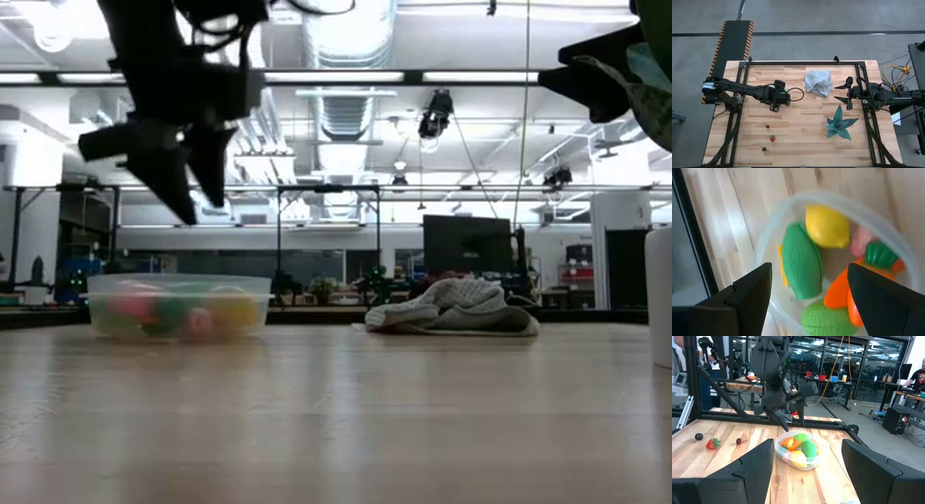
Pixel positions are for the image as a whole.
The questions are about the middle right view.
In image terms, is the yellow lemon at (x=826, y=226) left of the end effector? no
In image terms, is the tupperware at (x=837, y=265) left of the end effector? no
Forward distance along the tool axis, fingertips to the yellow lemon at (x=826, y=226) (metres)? 0.090 m
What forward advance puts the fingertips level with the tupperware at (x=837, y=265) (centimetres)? 11.0 cm
